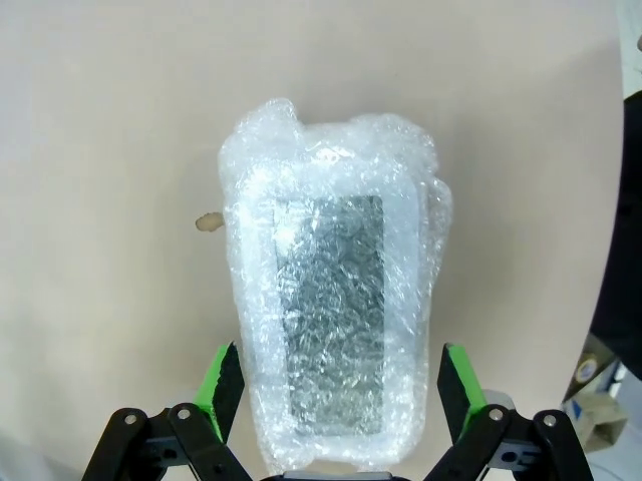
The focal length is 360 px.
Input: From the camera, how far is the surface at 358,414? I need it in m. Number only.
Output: 0.152
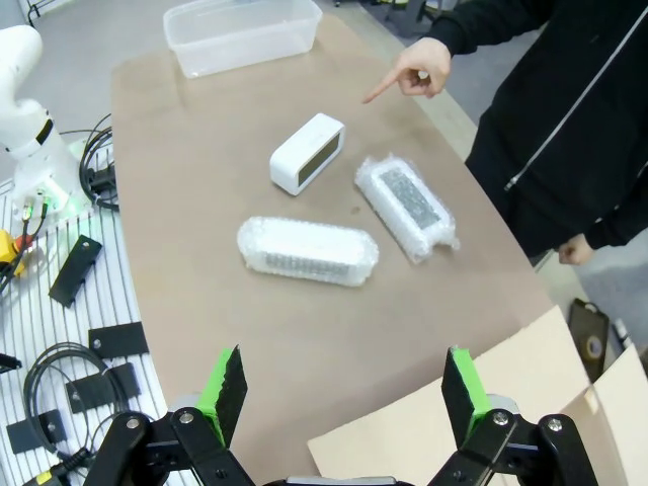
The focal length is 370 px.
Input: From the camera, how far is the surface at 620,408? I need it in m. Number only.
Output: 0.351
